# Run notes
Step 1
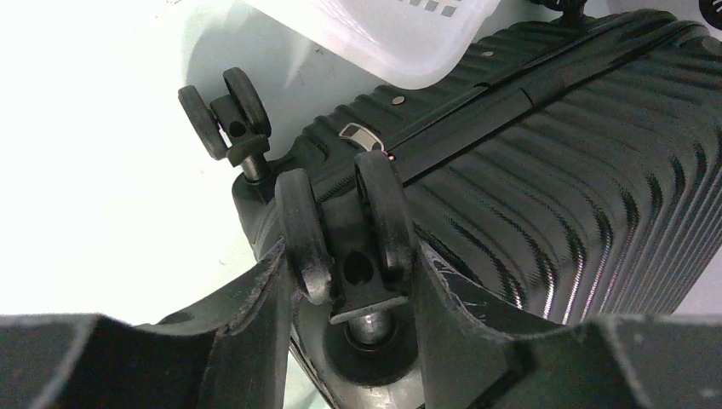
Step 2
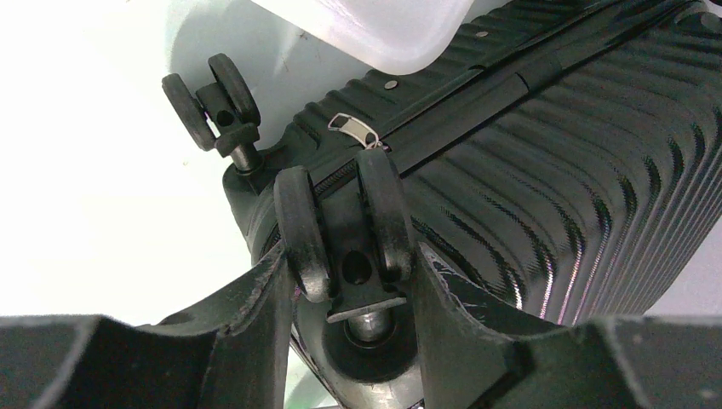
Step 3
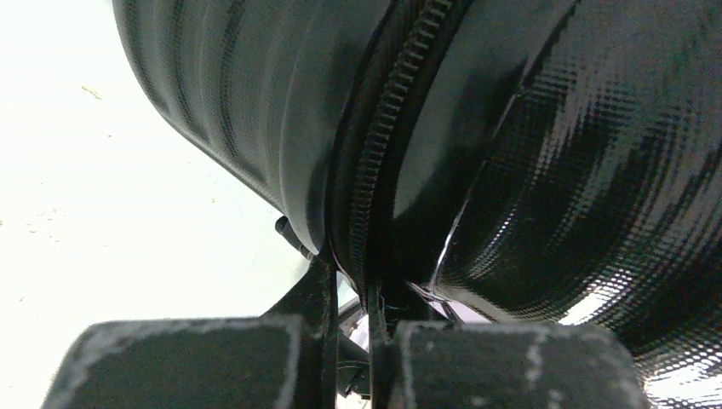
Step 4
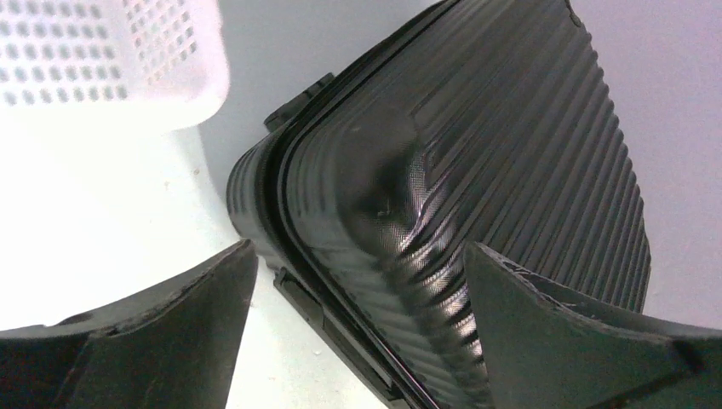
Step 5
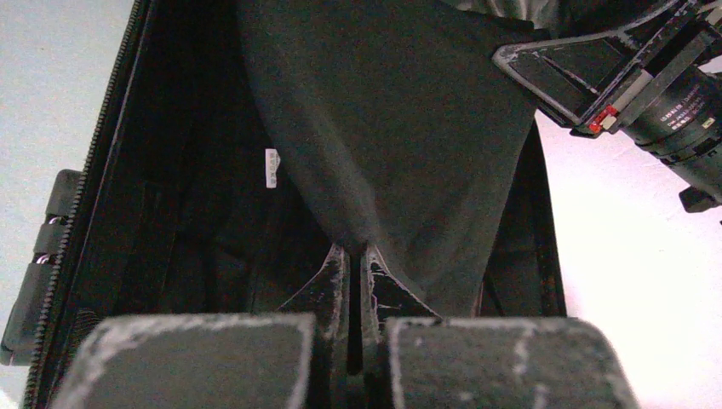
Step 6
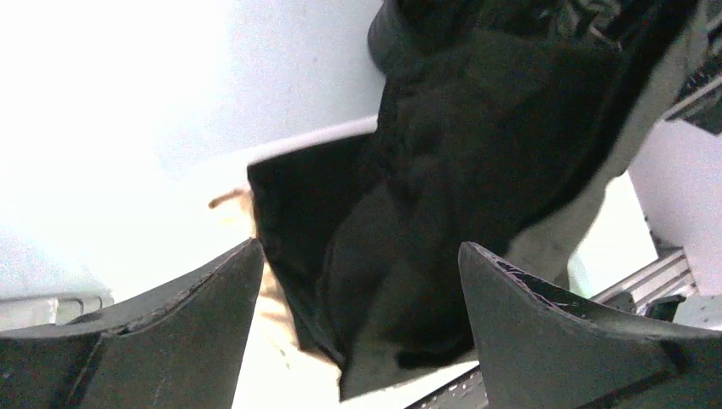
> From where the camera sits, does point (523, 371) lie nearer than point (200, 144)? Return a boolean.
true
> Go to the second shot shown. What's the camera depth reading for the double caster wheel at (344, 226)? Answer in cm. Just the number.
13.8
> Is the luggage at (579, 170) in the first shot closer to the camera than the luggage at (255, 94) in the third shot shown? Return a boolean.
false
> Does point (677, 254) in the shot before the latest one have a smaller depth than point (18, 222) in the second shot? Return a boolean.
false
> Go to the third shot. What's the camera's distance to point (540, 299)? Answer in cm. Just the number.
8.3
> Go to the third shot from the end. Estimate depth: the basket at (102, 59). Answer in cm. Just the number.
29.0
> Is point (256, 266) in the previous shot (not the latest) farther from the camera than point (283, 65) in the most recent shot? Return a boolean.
false
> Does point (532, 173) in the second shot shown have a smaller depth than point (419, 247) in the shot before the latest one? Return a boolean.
true
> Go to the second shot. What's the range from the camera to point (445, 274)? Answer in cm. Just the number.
10.1
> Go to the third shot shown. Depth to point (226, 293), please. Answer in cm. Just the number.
25.3
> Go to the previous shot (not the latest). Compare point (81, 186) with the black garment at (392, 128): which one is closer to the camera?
point (81, 186)
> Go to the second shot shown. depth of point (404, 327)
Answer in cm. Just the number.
15.4
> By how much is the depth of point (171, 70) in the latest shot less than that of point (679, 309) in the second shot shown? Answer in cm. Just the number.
13.8
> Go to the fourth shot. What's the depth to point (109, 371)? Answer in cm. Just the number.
6.2
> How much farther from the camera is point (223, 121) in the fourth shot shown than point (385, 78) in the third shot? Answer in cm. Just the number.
26.8
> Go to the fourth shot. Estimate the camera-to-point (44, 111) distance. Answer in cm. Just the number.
26.6
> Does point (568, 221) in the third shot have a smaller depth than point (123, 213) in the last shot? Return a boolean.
true
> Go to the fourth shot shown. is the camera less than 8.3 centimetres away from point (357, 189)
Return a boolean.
false
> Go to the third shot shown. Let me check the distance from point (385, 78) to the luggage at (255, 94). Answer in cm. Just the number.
3.9
